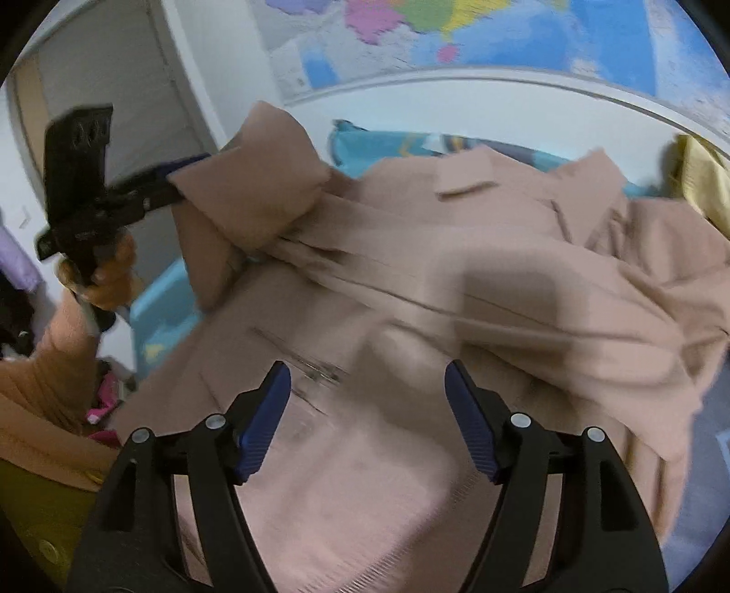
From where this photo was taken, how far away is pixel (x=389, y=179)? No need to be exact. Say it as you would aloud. thirty centimetres
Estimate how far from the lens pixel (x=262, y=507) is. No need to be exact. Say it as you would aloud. fourteen centimetres
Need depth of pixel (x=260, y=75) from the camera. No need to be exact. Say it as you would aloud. fifty-seven centimetres
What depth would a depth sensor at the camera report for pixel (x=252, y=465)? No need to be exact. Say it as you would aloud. seven centimetres
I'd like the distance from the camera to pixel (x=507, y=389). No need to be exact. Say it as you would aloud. fifteen centimetres
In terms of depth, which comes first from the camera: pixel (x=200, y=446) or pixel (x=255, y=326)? pixel (x=200, y=446)
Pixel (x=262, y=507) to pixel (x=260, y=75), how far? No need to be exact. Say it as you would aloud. ninety-two centimetres
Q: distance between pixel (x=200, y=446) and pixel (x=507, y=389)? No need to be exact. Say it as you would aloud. sixteen centimetres
